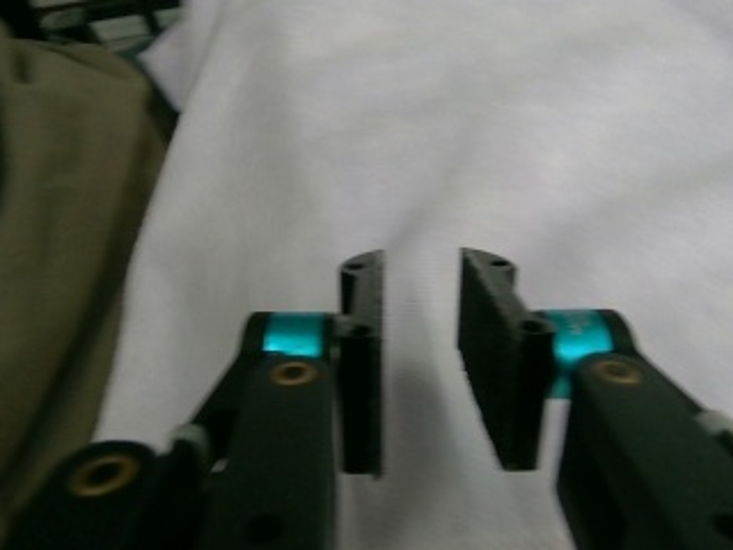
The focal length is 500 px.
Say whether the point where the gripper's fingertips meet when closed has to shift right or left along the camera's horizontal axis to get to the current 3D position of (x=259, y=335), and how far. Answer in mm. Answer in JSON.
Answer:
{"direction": "left", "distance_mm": 27}

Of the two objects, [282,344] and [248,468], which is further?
[282,344]

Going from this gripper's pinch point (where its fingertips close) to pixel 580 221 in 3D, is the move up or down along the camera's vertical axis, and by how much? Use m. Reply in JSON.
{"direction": "up", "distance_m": 0.022}

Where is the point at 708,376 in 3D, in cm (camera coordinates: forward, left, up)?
(12.1, -8.4, -2.5)

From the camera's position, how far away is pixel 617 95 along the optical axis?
0.17 meters

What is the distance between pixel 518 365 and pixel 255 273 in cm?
9.5

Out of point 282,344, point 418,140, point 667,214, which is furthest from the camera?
point 418,140

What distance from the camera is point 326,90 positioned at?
184 millimetres

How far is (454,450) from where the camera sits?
0.12m

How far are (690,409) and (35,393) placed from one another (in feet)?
0.72

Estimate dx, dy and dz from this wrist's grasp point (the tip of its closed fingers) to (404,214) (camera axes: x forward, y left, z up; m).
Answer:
(0.042, -0.002, 0.025)

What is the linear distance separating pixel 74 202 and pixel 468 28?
182mm

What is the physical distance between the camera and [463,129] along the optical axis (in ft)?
0.55

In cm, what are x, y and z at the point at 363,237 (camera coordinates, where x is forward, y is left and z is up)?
(15.1, 0.1, 1.1)

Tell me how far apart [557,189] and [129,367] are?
14.0cm

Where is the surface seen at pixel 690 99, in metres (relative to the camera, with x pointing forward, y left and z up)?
(0.165, -0.109, 0.059)

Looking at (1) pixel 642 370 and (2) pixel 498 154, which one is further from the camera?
(2) pixel 498 154

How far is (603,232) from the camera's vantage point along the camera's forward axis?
0.470 feet

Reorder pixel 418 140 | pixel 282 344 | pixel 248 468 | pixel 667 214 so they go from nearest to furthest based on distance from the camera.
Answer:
pixel 248 468
pixel 282 344
pixel 667 214
pixel 418 140

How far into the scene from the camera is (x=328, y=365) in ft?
0.23

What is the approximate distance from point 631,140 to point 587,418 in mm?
127

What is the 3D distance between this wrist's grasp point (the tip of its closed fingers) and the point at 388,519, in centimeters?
4.6

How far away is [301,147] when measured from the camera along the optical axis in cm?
17.2

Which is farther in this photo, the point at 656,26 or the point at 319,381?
the point at 656,26

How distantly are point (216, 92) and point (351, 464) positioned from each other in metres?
0.17

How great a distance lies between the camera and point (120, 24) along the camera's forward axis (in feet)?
4.07

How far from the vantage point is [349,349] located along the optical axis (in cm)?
7.4
